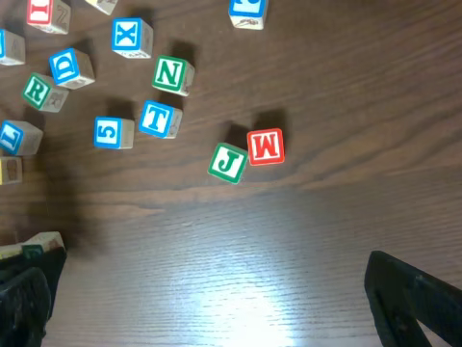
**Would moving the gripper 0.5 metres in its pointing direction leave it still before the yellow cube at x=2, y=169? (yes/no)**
no

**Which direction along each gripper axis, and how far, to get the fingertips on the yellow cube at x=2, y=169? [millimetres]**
223 millimetres left, 72 millimetres down and 248 millimetres forward

